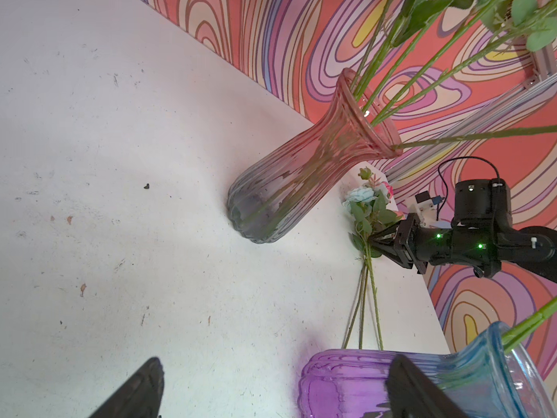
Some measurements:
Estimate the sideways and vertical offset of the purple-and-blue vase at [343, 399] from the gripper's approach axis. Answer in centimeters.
Right 7.4 centimeters and down 18.8 centimeters

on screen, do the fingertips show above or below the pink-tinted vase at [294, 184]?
Below

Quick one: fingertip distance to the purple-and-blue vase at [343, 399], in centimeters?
22.8 centimeters

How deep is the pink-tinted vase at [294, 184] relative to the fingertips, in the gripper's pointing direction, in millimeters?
233 millimeters

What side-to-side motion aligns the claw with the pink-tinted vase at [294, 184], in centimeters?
Right 2.7 centimeters

